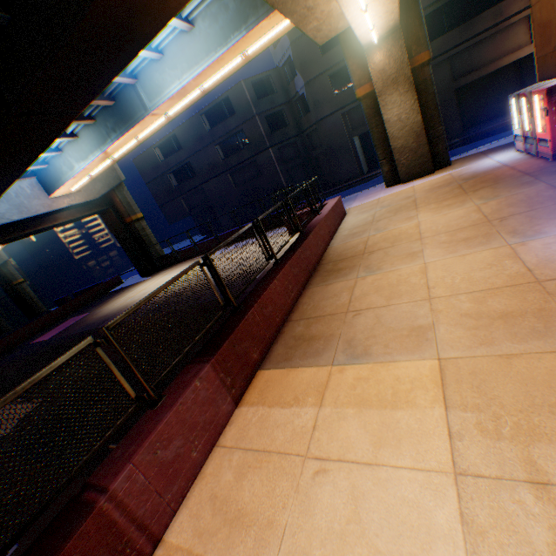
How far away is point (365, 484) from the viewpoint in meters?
2.75

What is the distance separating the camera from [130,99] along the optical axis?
41.3ft

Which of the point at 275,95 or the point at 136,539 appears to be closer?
the point at 136,539

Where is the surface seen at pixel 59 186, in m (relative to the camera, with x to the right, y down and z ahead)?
(-13.25, -5.58, 16.95)

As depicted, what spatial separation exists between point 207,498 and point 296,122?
30.0 meters

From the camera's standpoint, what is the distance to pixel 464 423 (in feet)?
9.42

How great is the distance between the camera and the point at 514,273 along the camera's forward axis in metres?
4.61

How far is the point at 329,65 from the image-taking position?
22.1 m

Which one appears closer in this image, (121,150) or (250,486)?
(250,486)

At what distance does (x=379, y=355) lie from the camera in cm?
423

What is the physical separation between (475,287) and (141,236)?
24.1 m

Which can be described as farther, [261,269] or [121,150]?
[121,150]

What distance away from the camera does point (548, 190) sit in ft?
22.2

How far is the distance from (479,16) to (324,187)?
15551mm

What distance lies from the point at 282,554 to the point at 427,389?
7.49 feet

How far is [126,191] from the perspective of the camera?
23.0 m

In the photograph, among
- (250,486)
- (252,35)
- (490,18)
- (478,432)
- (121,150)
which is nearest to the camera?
(478,432)

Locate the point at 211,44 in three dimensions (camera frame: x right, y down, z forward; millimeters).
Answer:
(-2468, -8683, 10355)

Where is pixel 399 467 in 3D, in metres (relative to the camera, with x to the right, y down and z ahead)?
(1.21, 1.88, 2.76)

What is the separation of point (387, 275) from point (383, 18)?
9.76 meters

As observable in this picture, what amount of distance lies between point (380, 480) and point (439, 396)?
1181mm

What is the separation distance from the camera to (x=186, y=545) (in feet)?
9.73

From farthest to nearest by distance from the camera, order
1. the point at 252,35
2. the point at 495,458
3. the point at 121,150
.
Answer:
the point at 121,150, the point at 252,35, the point at 495,458
